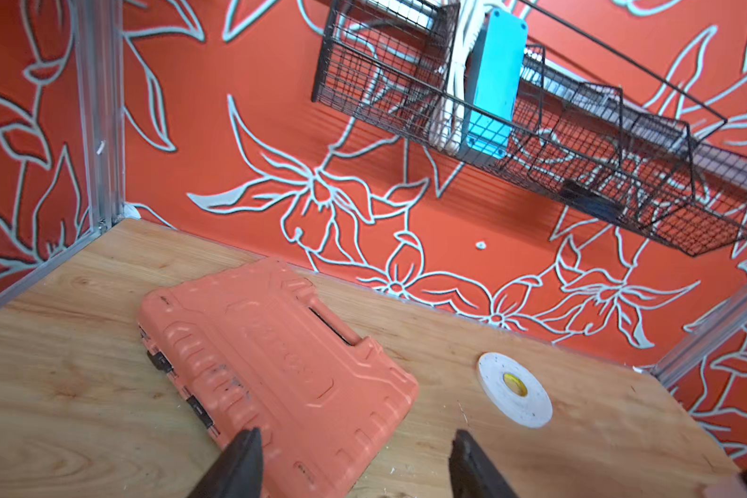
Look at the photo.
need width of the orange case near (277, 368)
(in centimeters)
Approximately 26.1 cm
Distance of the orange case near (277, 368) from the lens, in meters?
Approximately 0.313 m
